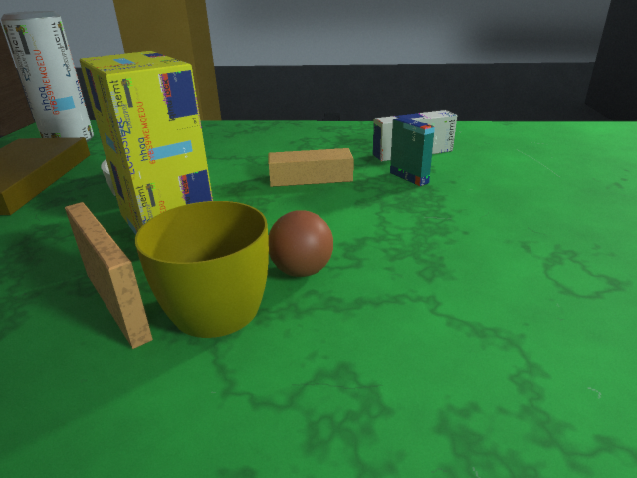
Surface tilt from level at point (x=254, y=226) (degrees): 87
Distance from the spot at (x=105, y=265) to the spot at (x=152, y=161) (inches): 3.6
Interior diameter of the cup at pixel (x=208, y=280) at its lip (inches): 2.4
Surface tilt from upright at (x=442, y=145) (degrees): 0
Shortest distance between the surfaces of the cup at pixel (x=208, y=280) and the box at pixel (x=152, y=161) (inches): 1.8
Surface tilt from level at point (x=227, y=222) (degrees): 87
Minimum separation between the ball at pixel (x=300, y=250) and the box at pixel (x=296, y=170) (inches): 4.5
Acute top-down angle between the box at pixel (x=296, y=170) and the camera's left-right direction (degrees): 6
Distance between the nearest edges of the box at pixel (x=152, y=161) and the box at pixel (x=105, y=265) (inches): 1.2
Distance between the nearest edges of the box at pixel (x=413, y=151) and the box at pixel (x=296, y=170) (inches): 1.4
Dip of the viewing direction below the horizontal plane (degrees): 30
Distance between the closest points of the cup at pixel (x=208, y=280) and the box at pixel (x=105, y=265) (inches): 0.2
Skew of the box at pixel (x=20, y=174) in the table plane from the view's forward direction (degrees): 2
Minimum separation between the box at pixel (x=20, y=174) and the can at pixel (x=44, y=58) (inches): 0.8
